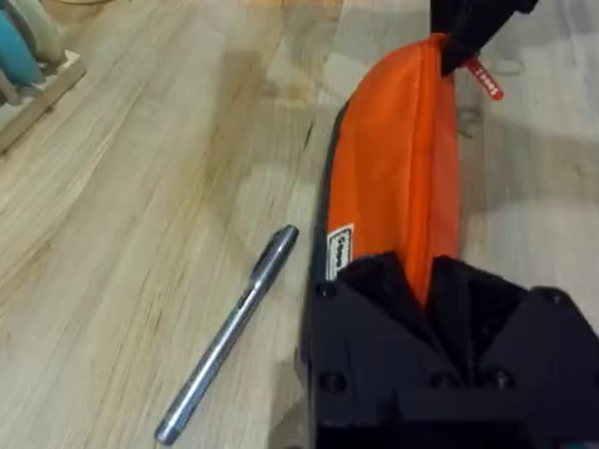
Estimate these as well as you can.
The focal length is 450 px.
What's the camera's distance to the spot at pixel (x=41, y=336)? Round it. 10 inches
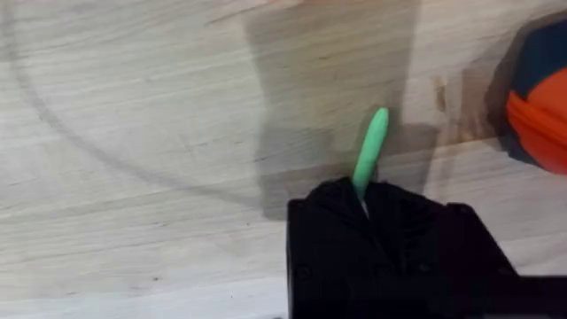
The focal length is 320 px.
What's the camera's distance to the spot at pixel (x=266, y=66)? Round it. 7 inches
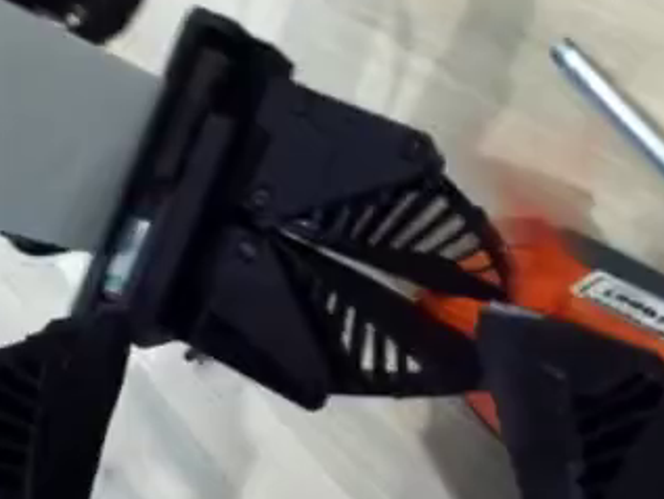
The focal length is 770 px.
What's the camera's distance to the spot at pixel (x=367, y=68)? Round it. 15 inches
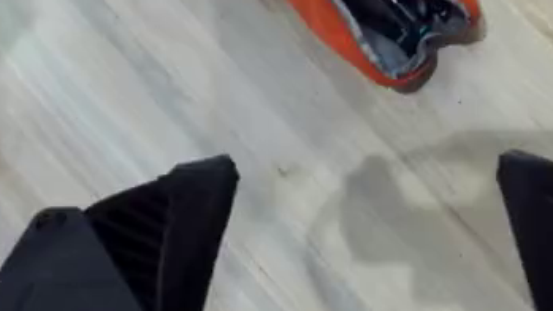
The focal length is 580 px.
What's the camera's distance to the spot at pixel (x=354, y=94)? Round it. 17 inches
